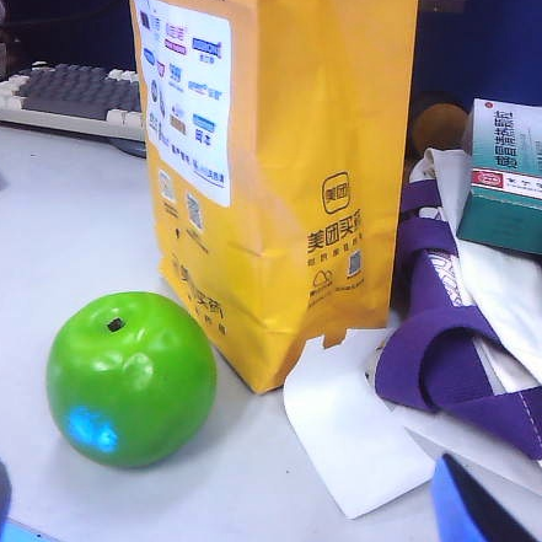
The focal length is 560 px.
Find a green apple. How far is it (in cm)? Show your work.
Pixel: (132, 374)
Edge pixels: (131, 293), (131, 466)
Size in the image = 466 − 293 = 173 px
Physical size ≈ 8.1 cm
Depth = focal length × physical size ÷ size in the image = 560 × 8.1 ÷ 173 = 26.2 cm
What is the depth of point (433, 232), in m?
0.367
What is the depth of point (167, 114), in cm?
30.8
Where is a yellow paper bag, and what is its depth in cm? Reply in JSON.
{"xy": [273, 57], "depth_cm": 23.2}
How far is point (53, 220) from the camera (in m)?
0.504
